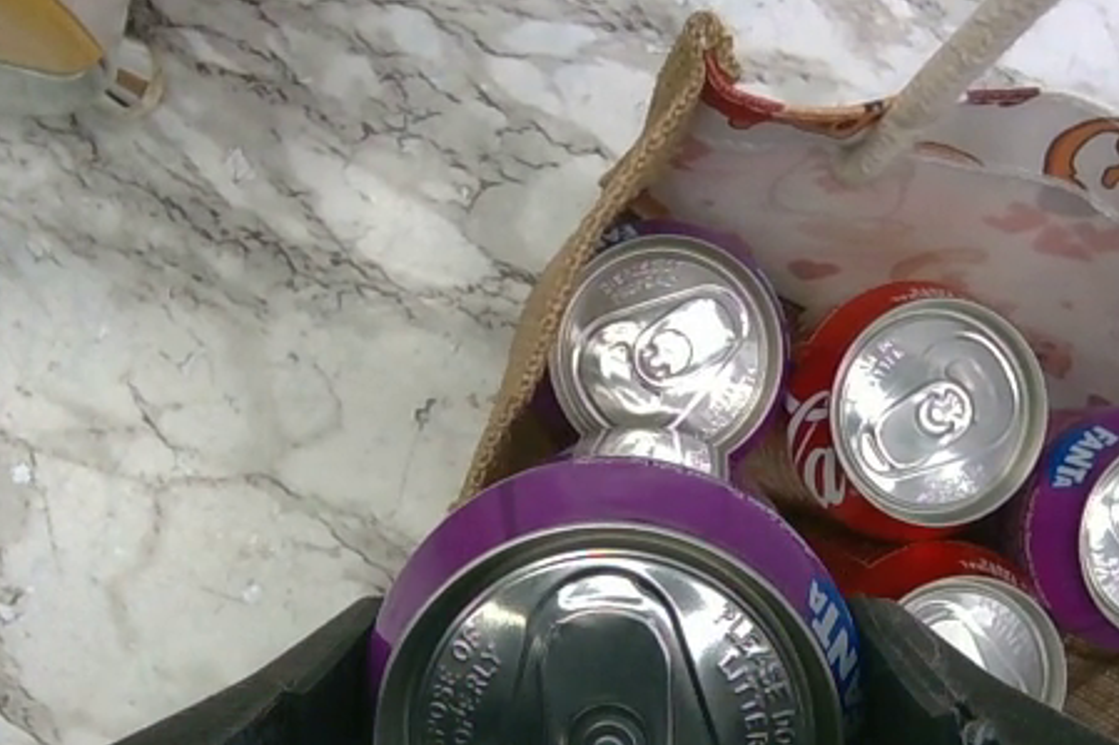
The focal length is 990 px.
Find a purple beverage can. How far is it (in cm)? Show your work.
Location: (619, 651)
Edges: (375, 715), (858, 715)
Size in the image = 858 - 375 = 483 px
Physical size: about 5.7 cm
Depth = focal length * physical size / size in the image = 990 * 5.7 / 483 = 11.7 cm
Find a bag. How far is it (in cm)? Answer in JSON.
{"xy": [1055, 208], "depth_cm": 22.0}
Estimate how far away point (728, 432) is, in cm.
22.4
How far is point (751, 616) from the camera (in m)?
0.12
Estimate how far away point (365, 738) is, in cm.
11.9
